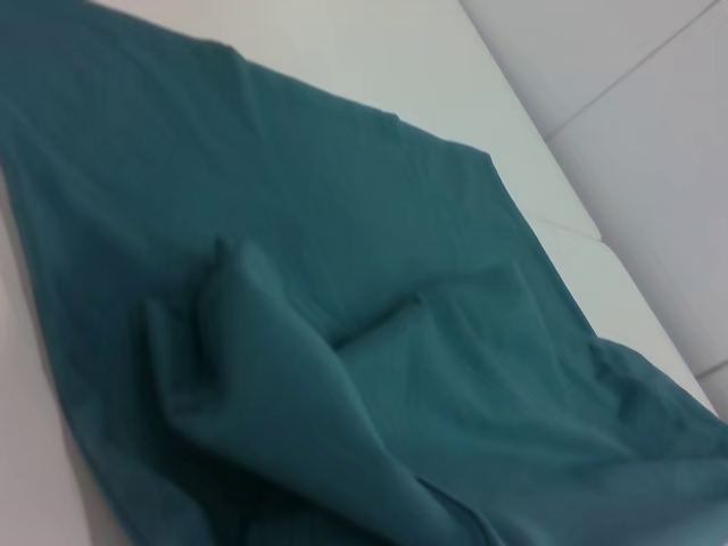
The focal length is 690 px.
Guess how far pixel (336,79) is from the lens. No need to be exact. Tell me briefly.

In camera coordinates, pixel (336,79) has a depth of 58 cm.

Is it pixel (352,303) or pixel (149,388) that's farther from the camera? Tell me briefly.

Between pixel (149,388) and pixel (352,303), the one that lies farther from the camera is pixel (352,303).

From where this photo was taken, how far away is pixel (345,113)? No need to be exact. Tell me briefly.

From the lens, pixel (345,113) is about 54 cm away.

